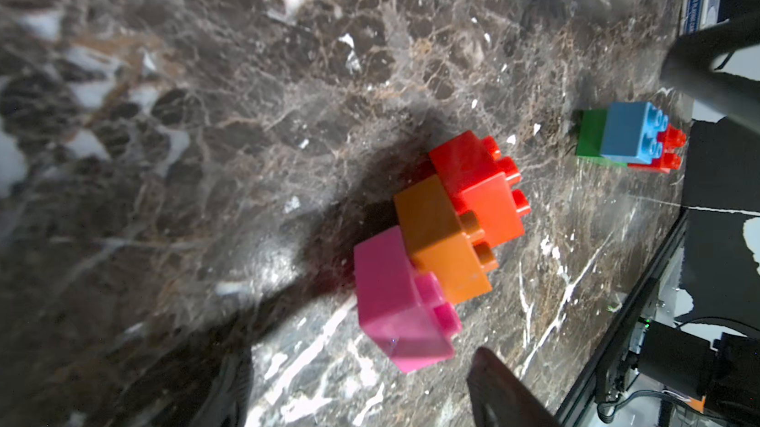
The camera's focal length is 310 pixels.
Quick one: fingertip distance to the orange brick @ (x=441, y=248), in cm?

4.2 cm.

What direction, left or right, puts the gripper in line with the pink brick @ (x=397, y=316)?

Right.

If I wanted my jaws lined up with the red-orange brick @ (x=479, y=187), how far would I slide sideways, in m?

Right 0.042 m.

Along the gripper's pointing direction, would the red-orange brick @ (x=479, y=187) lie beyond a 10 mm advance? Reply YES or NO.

YES.

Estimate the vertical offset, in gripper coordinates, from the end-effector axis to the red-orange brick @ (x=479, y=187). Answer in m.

Up 0.041 m.

